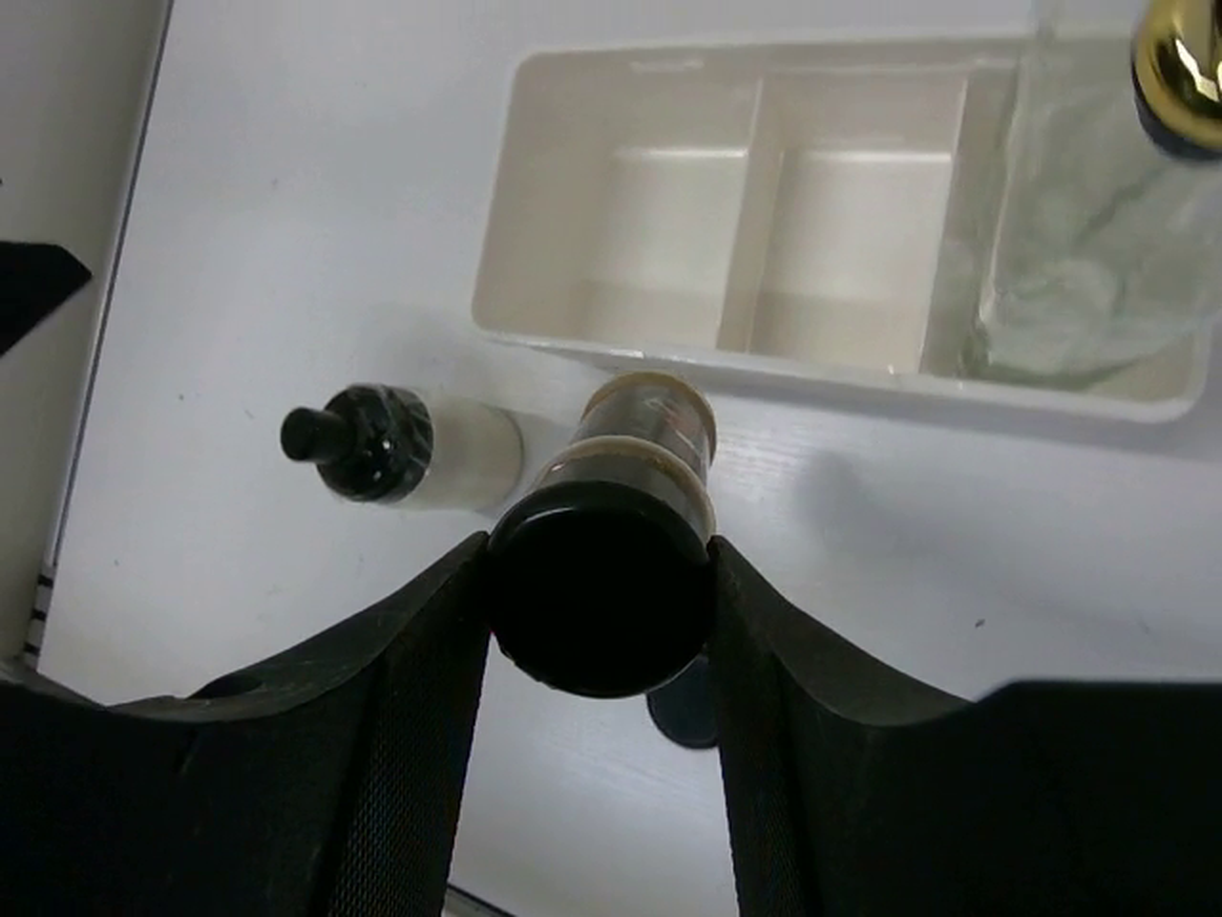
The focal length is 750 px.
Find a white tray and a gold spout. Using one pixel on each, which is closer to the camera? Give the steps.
White tray: pixel (739, 214), depth ≈ 33.8 cm
Gold spout: pixel (1177, 42), depth ≈ 11.2 cm
Compare the depths: 11.2 < 33.8
Closer to the camera: gold spout
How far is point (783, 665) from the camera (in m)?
0.083
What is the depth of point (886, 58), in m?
0.305
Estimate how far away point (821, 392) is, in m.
0.381
